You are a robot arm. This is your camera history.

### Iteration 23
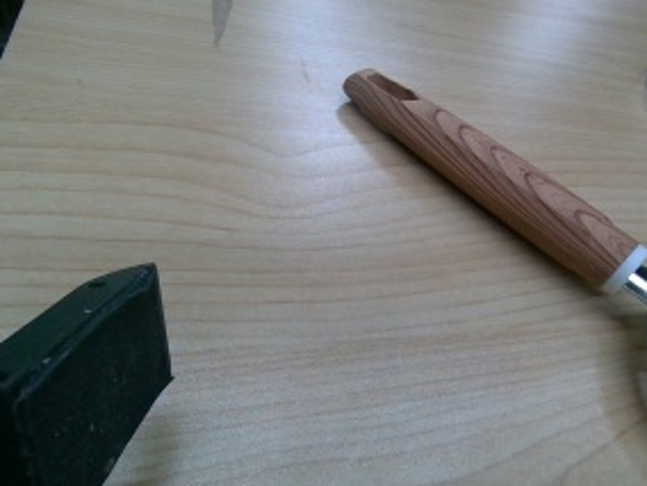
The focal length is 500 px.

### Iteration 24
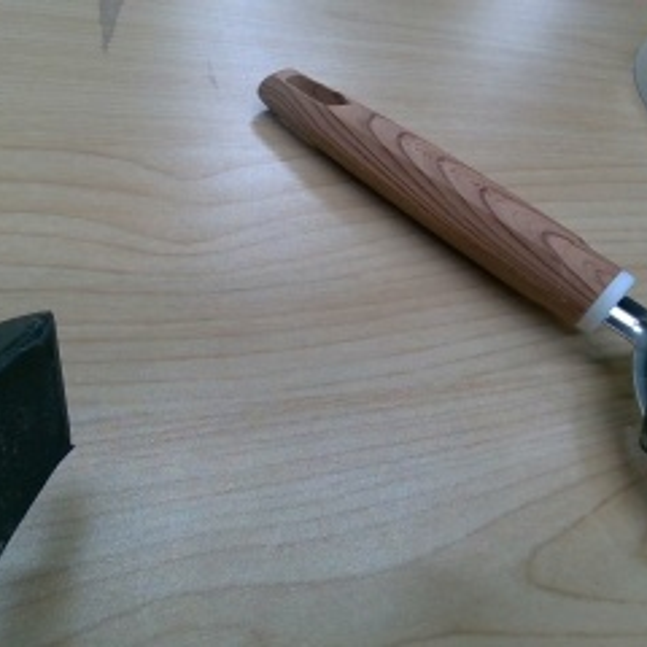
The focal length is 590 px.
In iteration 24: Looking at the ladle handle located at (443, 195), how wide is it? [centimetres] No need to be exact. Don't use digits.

two centimetres

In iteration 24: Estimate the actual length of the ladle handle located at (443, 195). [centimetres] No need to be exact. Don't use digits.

twelve centimetres

